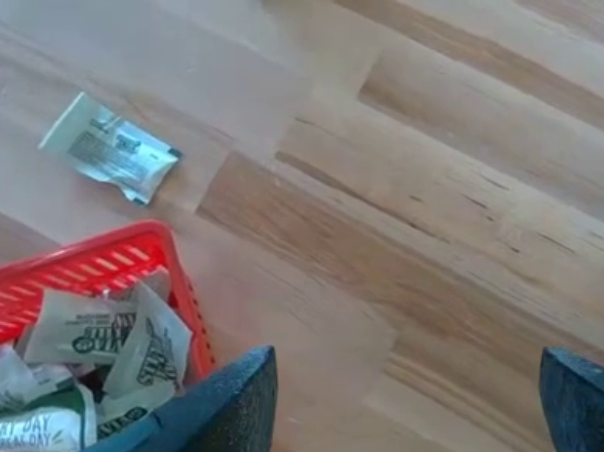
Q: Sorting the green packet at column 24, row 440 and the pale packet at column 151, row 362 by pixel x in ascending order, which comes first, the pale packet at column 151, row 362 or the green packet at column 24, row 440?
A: the green packet
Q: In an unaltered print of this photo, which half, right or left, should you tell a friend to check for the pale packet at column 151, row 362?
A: left
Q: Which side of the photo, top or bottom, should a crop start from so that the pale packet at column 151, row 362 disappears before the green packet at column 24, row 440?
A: top
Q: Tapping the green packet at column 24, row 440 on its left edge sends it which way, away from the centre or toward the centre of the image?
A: toward the centre
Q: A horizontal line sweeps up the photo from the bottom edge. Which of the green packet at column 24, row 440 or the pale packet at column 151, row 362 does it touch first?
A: the green packet
